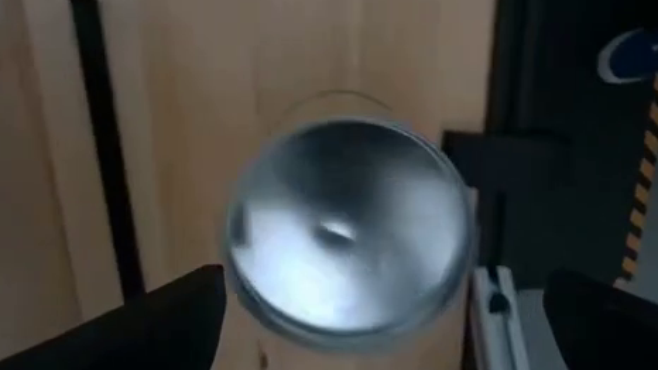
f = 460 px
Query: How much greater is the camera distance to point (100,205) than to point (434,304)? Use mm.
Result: 91 mm
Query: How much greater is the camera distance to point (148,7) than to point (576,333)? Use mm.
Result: 112 mm
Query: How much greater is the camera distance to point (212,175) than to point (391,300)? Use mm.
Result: 89 mm
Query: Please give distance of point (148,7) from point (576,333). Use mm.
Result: 200 mm
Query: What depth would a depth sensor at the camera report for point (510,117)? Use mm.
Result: 216 mm
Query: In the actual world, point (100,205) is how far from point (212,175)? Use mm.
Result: 56 mm
